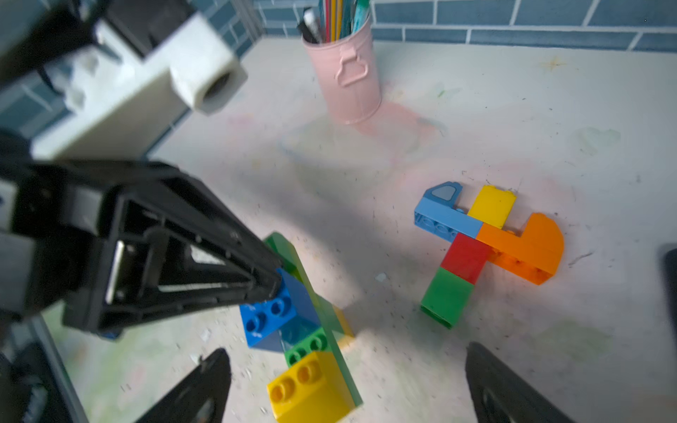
- What left-right and up-down translation of the end effector aligns it with the yellow brick at pixel (309, 394), leaving depth alone (cm)? Count right and up as positive.
= -1.7, -3.5
- The green brick at pixel (447, 294) closer than 10 cm to the fingertips?
= No
- Compute the depth of the yellow brick at pixel (309, 394) in camera coordinates. Report lengths in cm.
= 11.6
